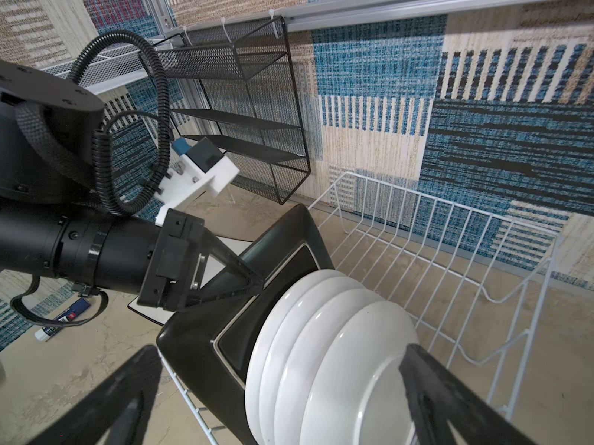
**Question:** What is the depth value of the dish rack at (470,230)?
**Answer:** 49.6 cm.

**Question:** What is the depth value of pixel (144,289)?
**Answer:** 15.8 cm.

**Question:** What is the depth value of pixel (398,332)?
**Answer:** 25.9 cm.

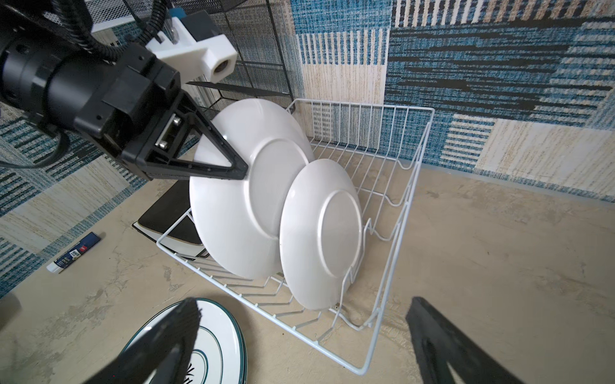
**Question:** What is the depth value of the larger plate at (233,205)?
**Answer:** 20.7 cm.

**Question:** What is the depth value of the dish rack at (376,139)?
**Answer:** 55.6 cm.

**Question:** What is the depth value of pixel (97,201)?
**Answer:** 62.5 cm.

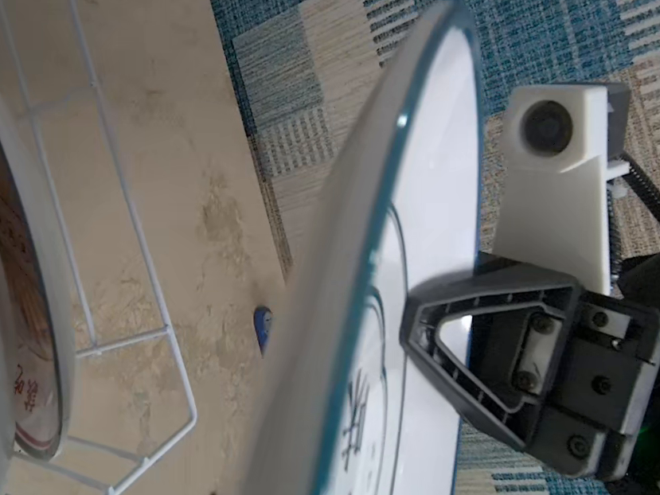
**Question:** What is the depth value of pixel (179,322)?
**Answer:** 50.2 cm.

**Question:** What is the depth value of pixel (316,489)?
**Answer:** 6.9 cm.

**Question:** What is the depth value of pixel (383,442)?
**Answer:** 18.0 cm.

